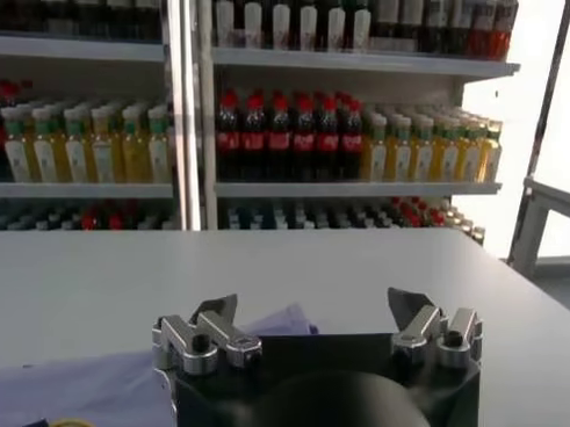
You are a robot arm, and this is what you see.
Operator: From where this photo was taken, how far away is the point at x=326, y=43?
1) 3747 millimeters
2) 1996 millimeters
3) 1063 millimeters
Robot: 3)
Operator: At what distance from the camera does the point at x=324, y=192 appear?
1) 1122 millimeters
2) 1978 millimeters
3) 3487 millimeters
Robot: 1)
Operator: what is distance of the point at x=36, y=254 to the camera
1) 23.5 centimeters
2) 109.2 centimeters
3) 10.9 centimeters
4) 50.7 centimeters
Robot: 4)
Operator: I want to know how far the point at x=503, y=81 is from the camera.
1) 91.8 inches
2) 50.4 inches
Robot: 2)
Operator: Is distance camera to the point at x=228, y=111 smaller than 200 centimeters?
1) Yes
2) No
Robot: 1)
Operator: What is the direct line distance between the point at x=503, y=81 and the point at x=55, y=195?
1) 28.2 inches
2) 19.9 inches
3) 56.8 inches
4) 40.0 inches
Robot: 3)
